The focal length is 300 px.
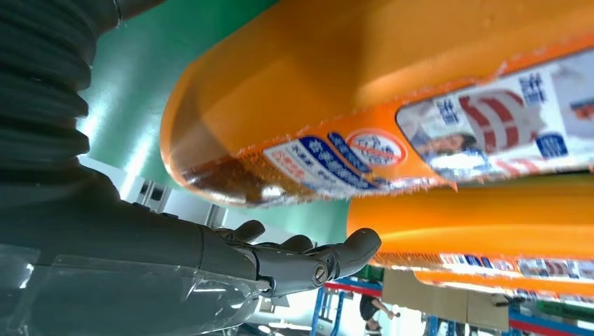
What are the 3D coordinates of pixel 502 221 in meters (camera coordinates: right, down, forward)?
(0.127, 0.031, 0.183)

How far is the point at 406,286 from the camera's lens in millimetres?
687

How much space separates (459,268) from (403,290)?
0.525 meters

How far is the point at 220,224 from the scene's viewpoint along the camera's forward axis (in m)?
1.290

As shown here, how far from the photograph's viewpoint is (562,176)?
0.589 feet

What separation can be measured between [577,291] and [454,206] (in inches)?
5.74

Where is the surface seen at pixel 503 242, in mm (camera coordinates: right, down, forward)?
(129, 44, 186)

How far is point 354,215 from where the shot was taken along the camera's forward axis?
253 millimetres

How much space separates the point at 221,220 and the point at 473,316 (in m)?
0.972

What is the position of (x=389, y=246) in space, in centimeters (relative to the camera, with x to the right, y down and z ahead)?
(7.3, 5.9, 23.4)

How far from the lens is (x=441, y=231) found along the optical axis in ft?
0.676

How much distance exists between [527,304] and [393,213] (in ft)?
7.105

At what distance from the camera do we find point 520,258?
185 millimetres

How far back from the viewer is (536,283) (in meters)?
0.253

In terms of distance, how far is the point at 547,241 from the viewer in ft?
0.562

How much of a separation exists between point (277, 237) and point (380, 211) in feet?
4.051

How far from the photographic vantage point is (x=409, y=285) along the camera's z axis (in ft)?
2.247
